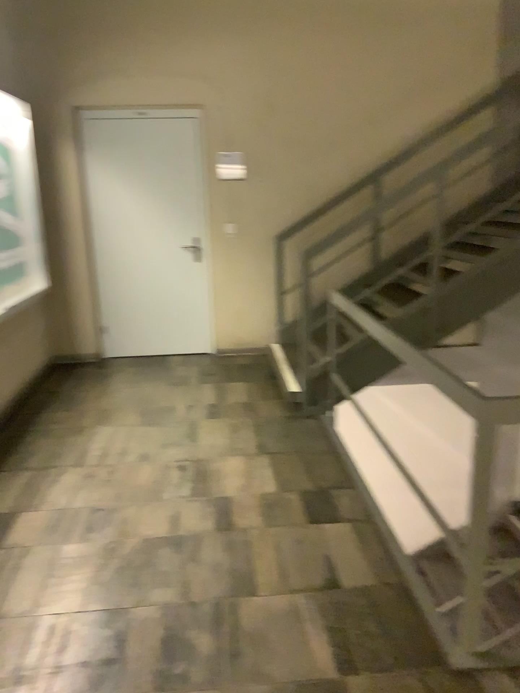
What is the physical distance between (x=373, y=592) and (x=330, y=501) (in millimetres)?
698

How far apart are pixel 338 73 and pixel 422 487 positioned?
382 cm

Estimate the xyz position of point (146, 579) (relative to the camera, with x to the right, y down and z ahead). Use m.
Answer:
(-0.45, 0.96, 2.31)

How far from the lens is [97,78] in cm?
479

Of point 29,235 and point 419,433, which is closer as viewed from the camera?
point 419,433

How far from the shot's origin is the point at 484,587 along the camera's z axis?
1.85m

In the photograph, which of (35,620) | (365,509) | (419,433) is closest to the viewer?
(35,620)

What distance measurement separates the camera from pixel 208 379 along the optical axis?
4793 millimetres

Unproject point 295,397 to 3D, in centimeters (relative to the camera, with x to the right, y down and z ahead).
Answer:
(26, 43, 420)

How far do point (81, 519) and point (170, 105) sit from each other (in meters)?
3.48

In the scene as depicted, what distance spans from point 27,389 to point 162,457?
152 centimetres

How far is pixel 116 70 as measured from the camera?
15.7 feet

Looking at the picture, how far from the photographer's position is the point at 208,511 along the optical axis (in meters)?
2.80

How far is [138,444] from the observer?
358 centimetres

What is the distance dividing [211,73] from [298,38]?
2.58 feet

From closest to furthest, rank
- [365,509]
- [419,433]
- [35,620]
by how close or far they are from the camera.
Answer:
[35,620]
[419,433]
[365,509]

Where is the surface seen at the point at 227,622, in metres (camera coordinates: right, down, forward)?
(-0.11, 1.01, 2.06)

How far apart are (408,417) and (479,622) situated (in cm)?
102

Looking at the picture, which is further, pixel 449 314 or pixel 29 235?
pixel 29 235

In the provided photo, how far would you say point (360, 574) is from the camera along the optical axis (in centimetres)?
230

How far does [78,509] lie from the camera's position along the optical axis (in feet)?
9.33

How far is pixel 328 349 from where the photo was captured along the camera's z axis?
457cm

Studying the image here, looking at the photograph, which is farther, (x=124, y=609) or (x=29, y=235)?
(x=29, y=235)
